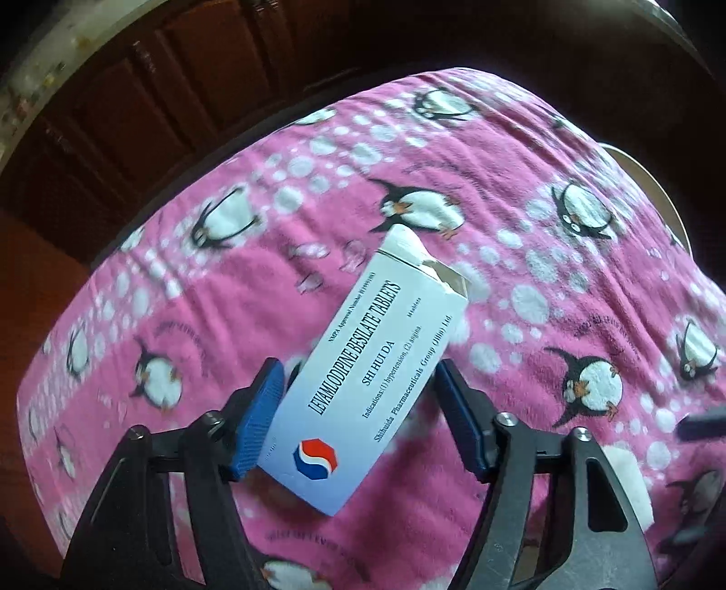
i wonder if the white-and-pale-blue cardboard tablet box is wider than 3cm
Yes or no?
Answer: yes
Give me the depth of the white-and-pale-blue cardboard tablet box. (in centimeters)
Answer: From the lens, the white-and-pale-blue cardboard tablet box is about 10.6cm away.
